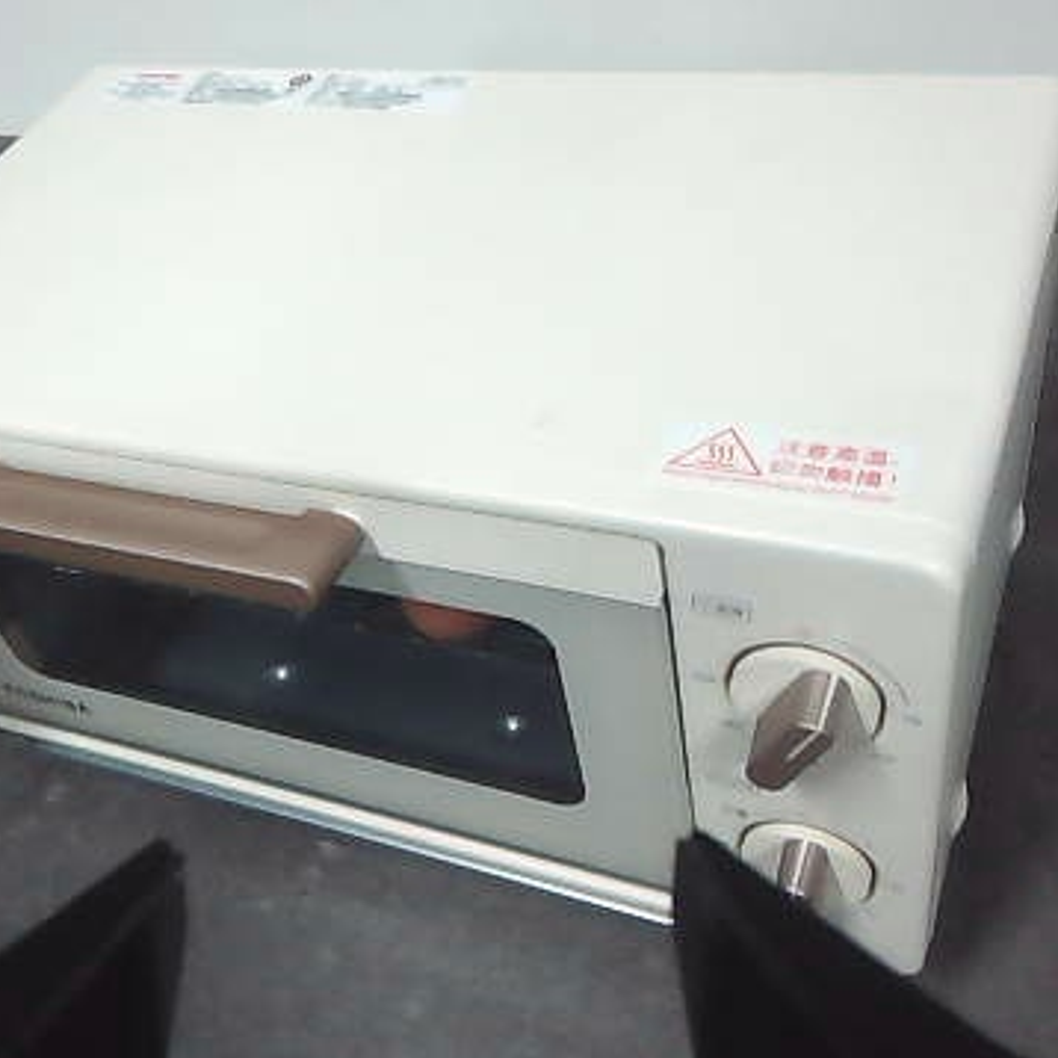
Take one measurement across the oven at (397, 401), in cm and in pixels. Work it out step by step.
Actual size: about 27.0 cm
Edges: (314, 824), (462, 76)
Apparent size = sqrt((462 - 314)^2 + (824 - 76)^2) = 763 px
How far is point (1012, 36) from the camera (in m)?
0.65
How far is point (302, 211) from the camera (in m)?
0.43
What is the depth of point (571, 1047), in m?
0.43
